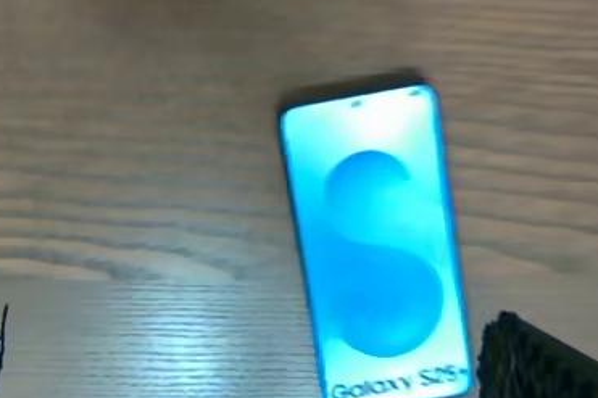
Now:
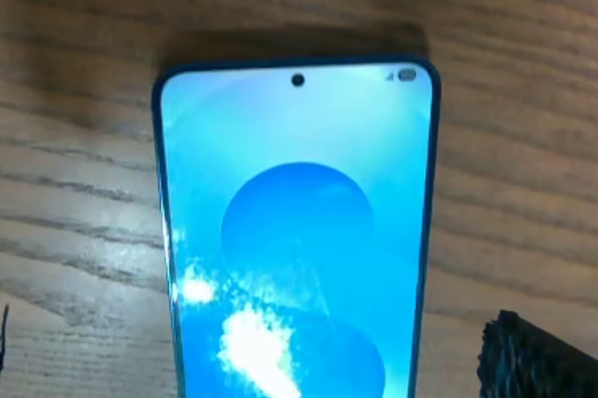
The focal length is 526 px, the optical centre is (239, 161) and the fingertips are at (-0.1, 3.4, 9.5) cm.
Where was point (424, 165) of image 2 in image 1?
[437, 143]
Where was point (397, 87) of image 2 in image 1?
[413, 100]
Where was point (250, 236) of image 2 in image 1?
[342, 199]
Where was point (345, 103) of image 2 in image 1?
[385, 113]
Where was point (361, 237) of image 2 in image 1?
[405, 193]
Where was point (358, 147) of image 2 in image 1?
[396, 138]
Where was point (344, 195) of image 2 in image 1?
[391, 168]
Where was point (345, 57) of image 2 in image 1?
[380, 87]
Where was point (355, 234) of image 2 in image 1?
[401, 191]
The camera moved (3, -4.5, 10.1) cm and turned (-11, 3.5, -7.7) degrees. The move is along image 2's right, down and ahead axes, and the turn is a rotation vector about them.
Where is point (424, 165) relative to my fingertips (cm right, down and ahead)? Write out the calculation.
Same point in image 1: (437, 143)
Lens distortion: small
Without the rotation = (437, 143) rotated by (11, -3.5, 7.7) degrees = (412, 67)
Parallax in y = 67 - 165 = -98 px
Pixels from centre = 67 - 161 = -94 px
Depth = (focal length × move down - pixels from centre × move ahead) / parallax = (526 × (-4.5) - (-94) × 10.1) / (-98) = (-2367 - (-949.4)) / (-98) = -1417.6 / (-98) = 14.5 cm
Right of the camera = (x - centre x) × depth / focal length = (424 - 239) × 14.5 / 526 = 5.1 cm
Down from the camera = (y - centre y) × depth / focal length = (165 - 161) × 14.5 / 526 = 0.1 cm
Offset = (right, down, depth) - fingertips = (5.1, 0.1, 14.5) - (-0.1, 3.4, 9.5) = (5.2, -3.3, 5.0) cm
Is that point where the fingertips would close? no
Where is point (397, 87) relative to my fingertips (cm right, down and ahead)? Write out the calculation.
Same point in image 1: (413, 100)
Lens distortion: small
Without the rotation = (413, 100) rotated by (11, -3.5, 7.7) degrees = (397, 19)
Parallax in y = 19 - 87 = -68 px
Pixels from centre = 19 - 161 = -142 px
Depth = (focal length × move down - pixels from centre × move ahead) / parallax = (526 × (-4.5) - (-142) × 10.1) / (-68) = (-2367 - (-1434.2)) / (-68) = -932.8 / (-68) = 13.7 cm
Right of the camera = (x - centre x) × depth / focal length = (397 - 239) × 13.7 / 526 = 4.1 cm
Down from the camera = (y - centre y) × depth / focal length = (87 - 161) × 13.7 / 526 = -1.9 cm
Offset = (right, down, depth) - fingertips = (4.1, -1.9, 13.7) - (-0.1, 3.4, 9.5) = (4.2, -5.3, 4.2) cm
Is that point where the fingertips would close? no
